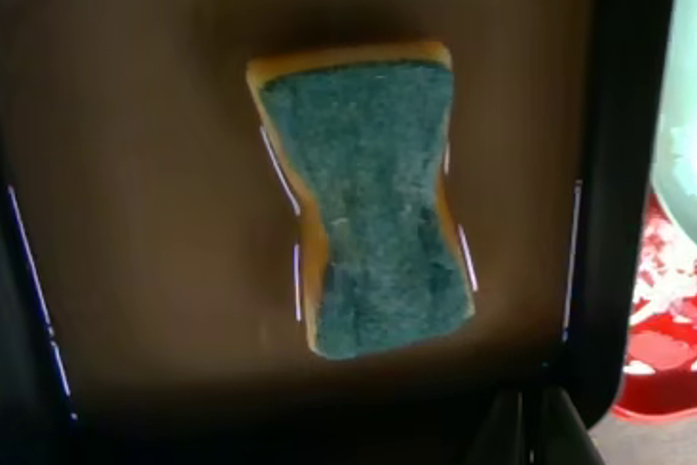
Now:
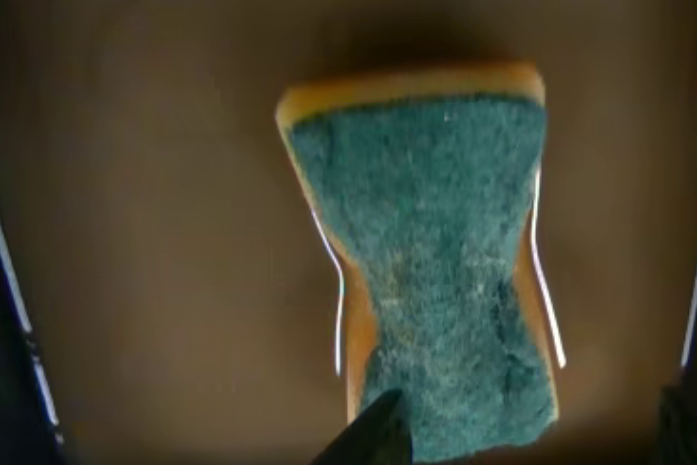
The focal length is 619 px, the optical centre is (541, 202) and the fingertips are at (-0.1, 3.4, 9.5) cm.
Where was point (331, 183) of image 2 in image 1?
[294, 127]
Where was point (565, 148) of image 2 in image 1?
[469, 112]
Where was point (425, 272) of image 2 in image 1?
[368, 194]
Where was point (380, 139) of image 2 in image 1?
[331, 94]
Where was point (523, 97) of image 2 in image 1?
[435, 62]
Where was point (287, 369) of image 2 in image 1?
[248, 296]
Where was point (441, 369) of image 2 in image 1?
[383, 271]
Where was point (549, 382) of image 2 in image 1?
[465, 283]
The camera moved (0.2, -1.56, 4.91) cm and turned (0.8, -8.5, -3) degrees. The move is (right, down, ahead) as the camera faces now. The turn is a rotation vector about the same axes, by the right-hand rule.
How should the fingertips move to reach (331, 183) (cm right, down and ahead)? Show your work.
In image 1: (294, 127)
Lens distortion: small
Without the rotation = (294, 127) rotated by (-0.8, 8.5, 3) degrees = (399, 129)
Parallax in x = 399 − 331 = 68 px
Pixels from centre = 399 − 541 = -142 px
Depth = (focal length × move right − pixels from centre × move ahead) ÷ parallax = (619 × 0.2 − (-142) × 4.91) ÷ 68 = (123.8 − (-697.22)) ÷ 68 = 821.02 ÷ 68 = 12.1 cm
Right of the camera = (x − centre x) × depth ÷ focal length = (331 − 541) × 12.1 ÷ 619 = -4.1 cm
Down from the camera = (y − centre y) × depth ÷ focal length = (183 − 202) × 12.1 ÷ 619 = -0.4 cm
From the fingertips = (right, down, depth) − fingertips = (-4.1, -0.4, 12.1) − (-0.1, 3.4, 9.5) = (-4.0, -3.8, 2.6) cm
Between the fingers? no
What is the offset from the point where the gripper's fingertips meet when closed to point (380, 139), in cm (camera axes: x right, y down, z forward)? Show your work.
In image 1: (331, 94)
Lens distortion: small
Without the rotation = (331, 94) rotated by (-0.8, 8.5, 3) degrees = (435, 99)
Parallax in x = 435 − 380 = 55 px
Pixels from centre = 435 − 541 = -106 px
Depth = (focal length × move right − pixels from centre × move ahead) ÷ parallax = (619 × 0.2 − (-106) × 4.91) ÷ 55 = (123.8 − (-520.46)) ÷ 55 = 644.26 ÷ 55 = 11.7 cm
Right of the camera = (x − centre x) × depth ÷ focal length = (380 − 541) × 11.7 ÷ 619 = -3.0 cm
Down from the camera = (y − centre y) × depth ÷ focal length = (139 − 202) × 11.7 ÷ 619 = -1.2 cm
From the fingertips = (right, down, depth) − fingertips = (-3.0, -1.2, 11.7) − (-0.1, 3.4, 9.5) = (-2.9, -4.6, 2.2) cm
Between the fingers? no
